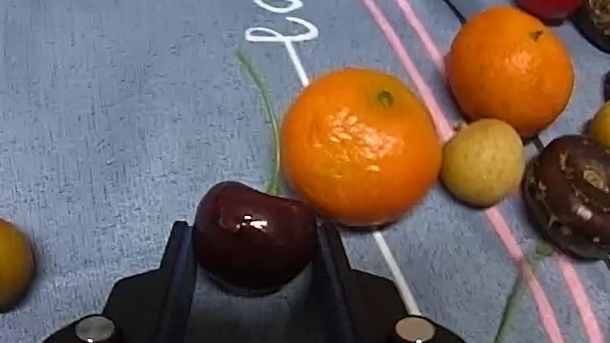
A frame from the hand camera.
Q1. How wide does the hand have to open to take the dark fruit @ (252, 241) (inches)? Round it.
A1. 1 inch

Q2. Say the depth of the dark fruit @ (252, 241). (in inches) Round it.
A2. 4 inches

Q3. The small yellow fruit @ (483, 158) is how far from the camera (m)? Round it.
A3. 0.12 meters

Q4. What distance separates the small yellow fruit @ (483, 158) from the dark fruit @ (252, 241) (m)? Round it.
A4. 0.07 meters

